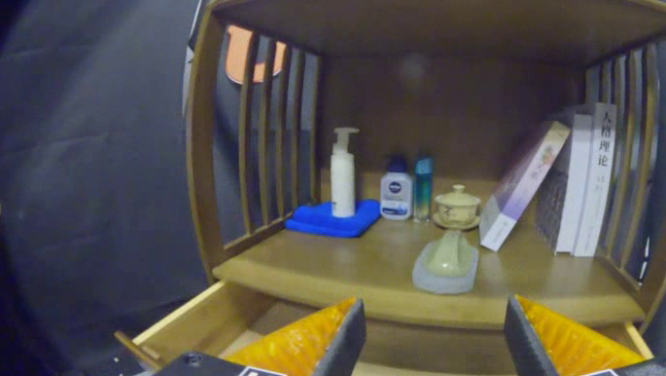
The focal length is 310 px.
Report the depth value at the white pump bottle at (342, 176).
0.58 m
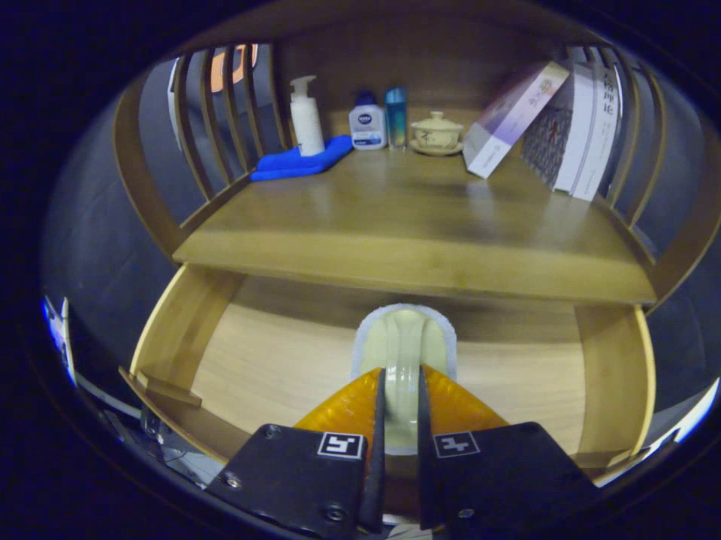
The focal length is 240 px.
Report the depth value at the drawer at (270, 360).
0.26 m
